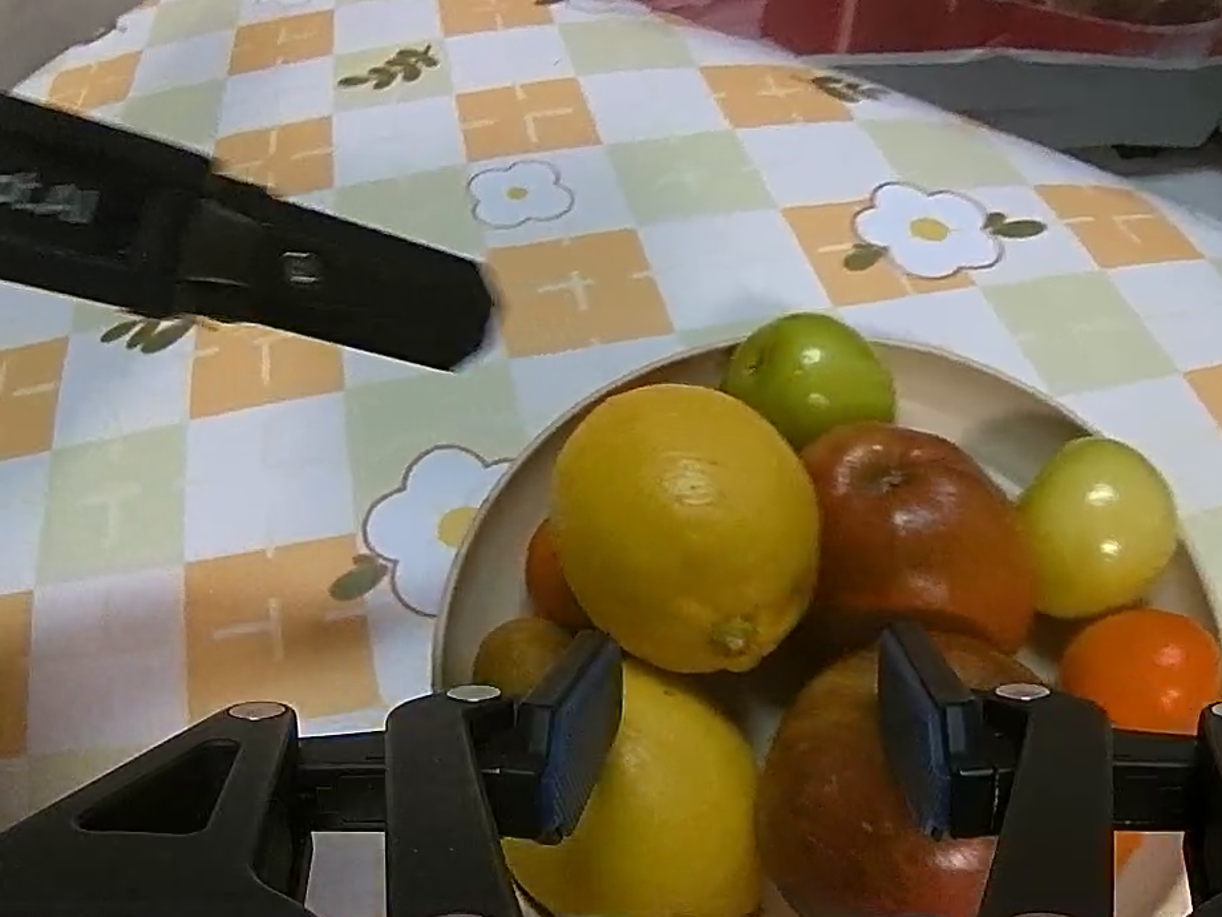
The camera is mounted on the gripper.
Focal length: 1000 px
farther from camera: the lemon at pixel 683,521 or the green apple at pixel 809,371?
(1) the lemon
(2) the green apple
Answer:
2
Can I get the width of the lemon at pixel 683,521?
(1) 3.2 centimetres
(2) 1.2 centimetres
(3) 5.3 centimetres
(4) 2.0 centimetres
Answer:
3
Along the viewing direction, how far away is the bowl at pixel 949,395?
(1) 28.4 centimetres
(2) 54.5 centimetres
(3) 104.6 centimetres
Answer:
1
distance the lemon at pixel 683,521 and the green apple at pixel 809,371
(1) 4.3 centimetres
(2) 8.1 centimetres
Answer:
2
